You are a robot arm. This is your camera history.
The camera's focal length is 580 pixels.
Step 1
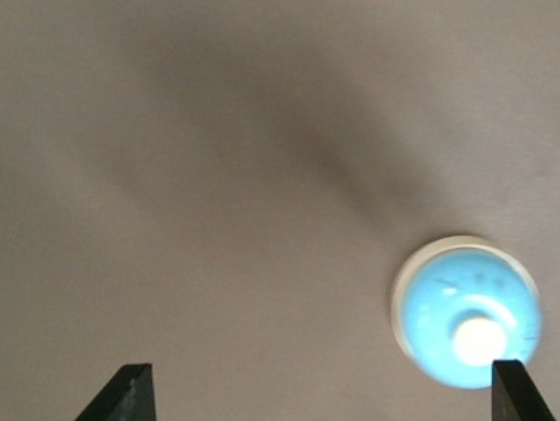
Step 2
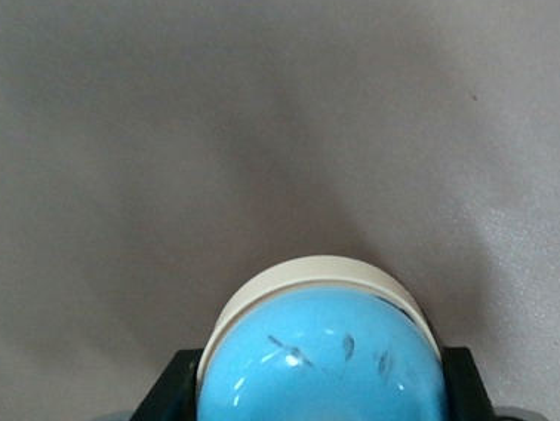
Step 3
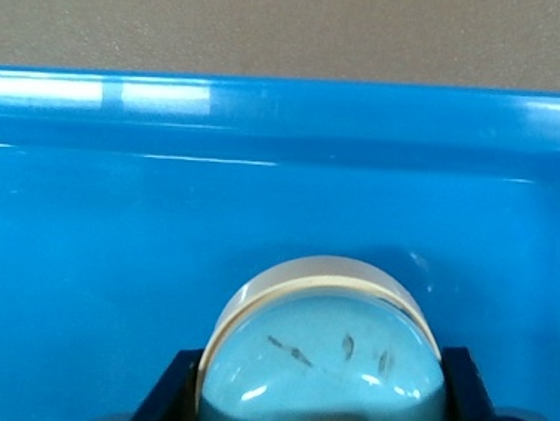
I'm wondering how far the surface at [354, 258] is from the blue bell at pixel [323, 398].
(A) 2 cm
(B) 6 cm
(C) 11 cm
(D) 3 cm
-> B
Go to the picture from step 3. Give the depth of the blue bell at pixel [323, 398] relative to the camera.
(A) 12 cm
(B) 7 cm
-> A
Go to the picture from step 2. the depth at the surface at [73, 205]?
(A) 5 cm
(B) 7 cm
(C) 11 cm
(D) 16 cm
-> D
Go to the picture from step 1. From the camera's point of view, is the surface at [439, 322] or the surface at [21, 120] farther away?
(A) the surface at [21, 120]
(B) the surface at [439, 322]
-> A
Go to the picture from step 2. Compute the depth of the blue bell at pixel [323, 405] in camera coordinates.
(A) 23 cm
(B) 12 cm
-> B
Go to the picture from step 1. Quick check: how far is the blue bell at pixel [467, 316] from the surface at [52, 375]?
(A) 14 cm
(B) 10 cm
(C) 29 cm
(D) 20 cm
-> D
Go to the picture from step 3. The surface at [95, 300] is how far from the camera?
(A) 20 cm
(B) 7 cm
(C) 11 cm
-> A
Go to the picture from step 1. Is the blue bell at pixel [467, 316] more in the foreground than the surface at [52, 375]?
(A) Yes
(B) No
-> A
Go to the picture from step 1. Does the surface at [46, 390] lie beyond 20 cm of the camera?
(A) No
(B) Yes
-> B
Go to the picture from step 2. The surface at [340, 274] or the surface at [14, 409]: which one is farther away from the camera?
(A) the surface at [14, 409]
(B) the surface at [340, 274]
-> A
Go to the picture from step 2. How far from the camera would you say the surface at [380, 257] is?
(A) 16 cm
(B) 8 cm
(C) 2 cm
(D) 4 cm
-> A
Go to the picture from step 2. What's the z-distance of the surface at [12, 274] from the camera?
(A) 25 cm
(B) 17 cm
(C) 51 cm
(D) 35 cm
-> B
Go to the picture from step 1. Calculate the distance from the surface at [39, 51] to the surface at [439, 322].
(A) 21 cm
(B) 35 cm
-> A
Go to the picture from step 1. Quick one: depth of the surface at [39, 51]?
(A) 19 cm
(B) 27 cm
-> B
